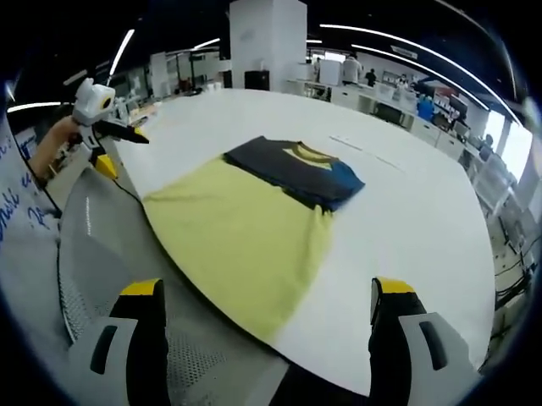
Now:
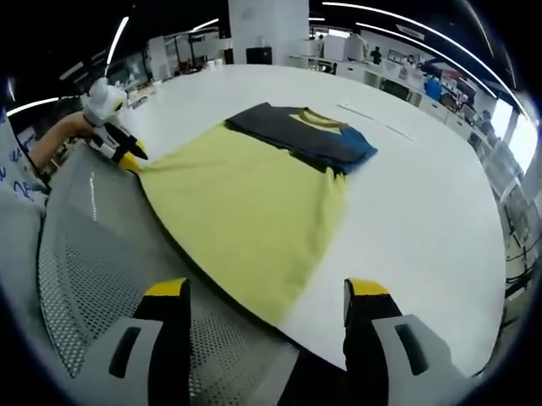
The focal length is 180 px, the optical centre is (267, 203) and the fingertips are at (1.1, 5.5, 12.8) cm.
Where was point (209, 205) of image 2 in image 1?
[209, 239]
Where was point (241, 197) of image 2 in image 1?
[238, 232]
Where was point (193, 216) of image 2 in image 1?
[195, 248]
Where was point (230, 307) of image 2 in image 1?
[228, 326]
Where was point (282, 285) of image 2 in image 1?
[273, 309]
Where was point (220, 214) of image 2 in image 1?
[219, 247]
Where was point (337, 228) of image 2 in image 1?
[323, 261]
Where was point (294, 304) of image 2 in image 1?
[284, 325]
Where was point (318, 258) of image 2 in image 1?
[305, 287]
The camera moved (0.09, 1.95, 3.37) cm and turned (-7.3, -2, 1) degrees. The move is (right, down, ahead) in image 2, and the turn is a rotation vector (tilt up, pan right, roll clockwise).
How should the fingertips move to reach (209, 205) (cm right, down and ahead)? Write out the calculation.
Same point in image 1: (209, 239)
Lens distortion: too large to triangulate
Estimated depth ≈ 24.1 cm
Right of the camera ≈ -8.1 cm
Down from the camera ≈ 0.4 cm
Offset = (right, down, depth) − fingertips = (-8.1, 0.4, 24.1) − (1.1, 5.5, 12.8) = (-9.2, -5.1, 11.3) cm
Is that point where the fingertips would close? no
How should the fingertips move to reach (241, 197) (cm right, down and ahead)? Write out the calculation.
Same point in image 1: (238, 232)
Lens distortion: too large to triangulate
Estimated depth ≈ 24.8 cm
Right of the camera = (x − centre x) × depth / focal length = (241 − 267) × 24.8 / 180 = -3.6 cm
Down from the camera = (y − centre y) × depth / focal length = (197 − 203) × 24.8 / 180 = -0.8 cm
Offset = (right, down, depth) − fingertips = (-3.6, -0.8, 24.8) − (1.1, 5.5, 12.8) = (-4.7, -6.3, 12.0) cm
Is that point where the fingertips would close? no
